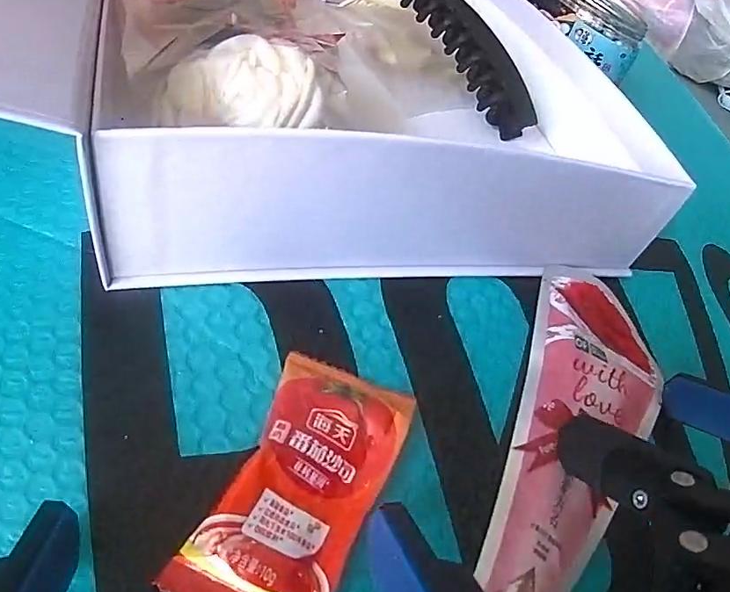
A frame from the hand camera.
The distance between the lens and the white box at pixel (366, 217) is 7 in.
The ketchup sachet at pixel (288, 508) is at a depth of 5 in.
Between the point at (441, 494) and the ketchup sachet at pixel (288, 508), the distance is 2 in.
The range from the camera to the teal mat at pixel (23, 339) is 6 in.
